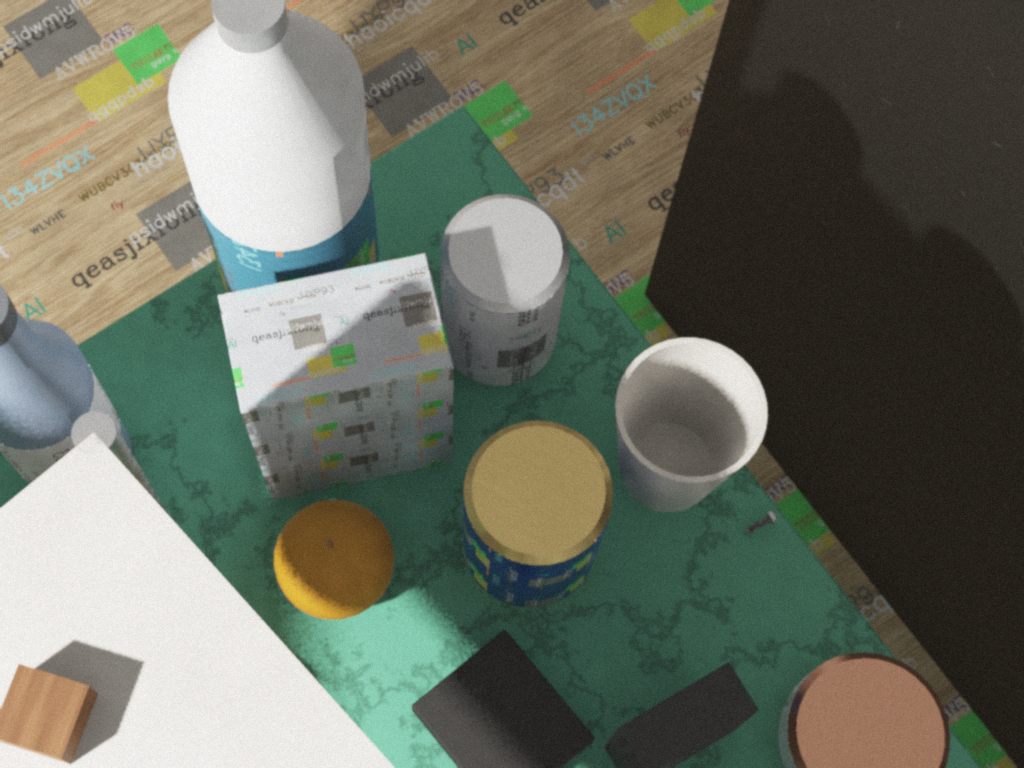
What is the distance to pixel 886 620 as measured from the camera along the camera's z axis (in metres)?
1.64

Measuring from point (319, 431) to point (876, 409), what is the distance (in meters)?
0.66

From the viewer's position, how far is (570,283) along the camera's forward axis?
40.19 inches

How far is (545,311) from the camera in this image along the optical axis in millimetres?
906

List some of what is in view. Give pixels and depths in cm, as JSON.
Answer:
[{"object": "bolt", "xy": [762, 522], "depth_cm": 97.3}, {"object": "block", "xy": [45, 713], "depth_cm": 62.8}]

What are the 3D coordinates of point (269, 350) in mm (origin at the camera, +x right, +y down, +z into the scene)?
(-115, -16, 833)

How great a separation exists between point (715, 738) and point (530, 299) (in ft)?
0.79

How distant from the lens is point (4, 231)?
173.5 centimetres

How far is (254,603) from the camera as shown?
0.95m

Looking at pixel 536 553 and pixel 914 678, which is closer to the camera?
pixel 536 553

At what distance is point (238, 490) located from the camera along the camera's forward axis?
97.4cm

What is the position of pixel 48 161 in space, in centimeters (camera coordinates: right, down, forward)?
(-46.4, -22.3, 176.1)

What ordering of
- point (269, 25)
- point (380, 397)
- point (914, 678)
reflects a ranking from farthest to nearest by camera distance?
point (914, 678), point (380, 397), point (269, 25)

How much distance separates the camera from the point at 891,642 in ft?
5.36

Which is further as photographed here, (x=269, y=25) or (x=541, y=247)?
(x=541, y=247)

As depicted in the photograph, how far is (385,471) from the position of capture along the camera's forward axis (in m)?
0.97

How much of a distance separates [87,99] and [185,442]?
900 millimetres

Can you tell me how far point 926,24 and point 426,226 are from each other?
31.4 centimetres
